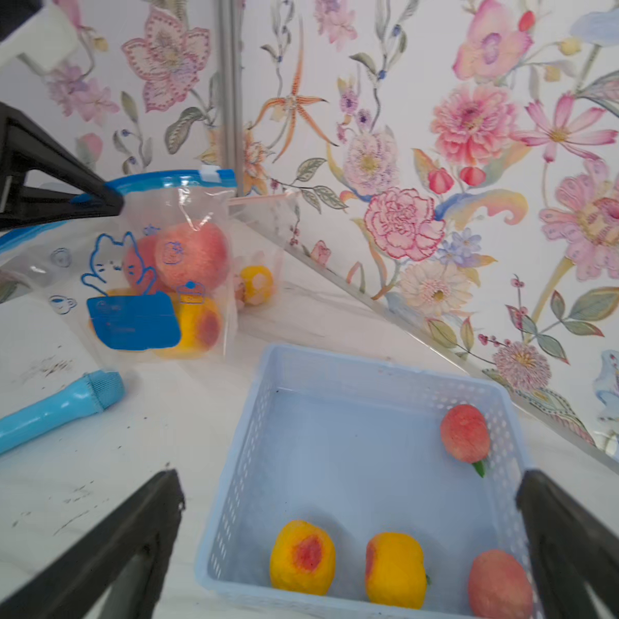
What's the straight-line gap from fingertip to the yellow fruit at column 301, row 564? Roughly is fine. Approximately 29 cm
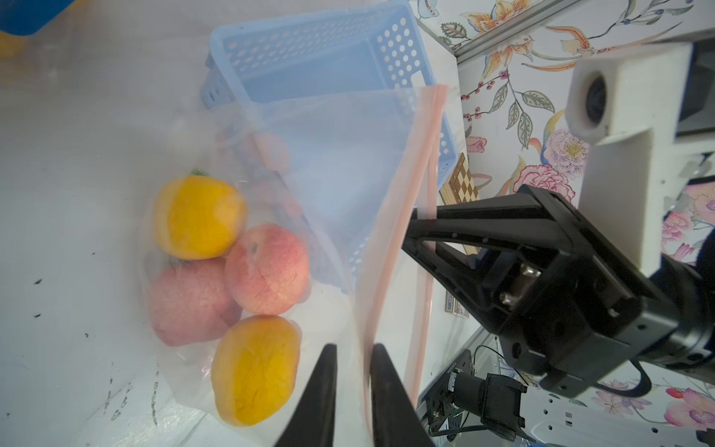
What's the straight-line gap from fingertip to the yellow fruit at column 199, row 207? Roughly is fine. Approximately 13 cm
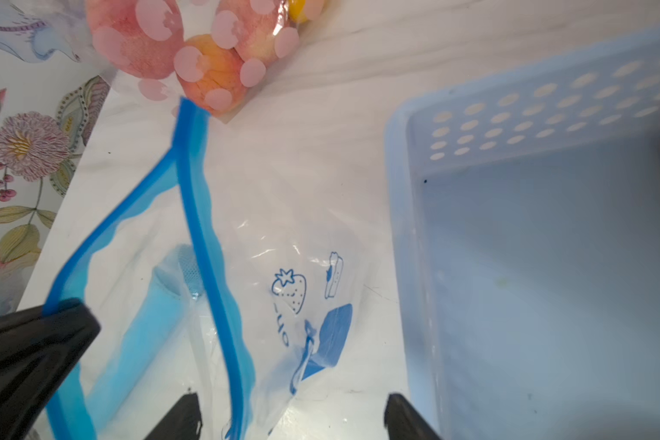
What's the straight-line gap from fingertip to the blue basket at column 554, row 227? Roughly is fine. Approximately 19 cm
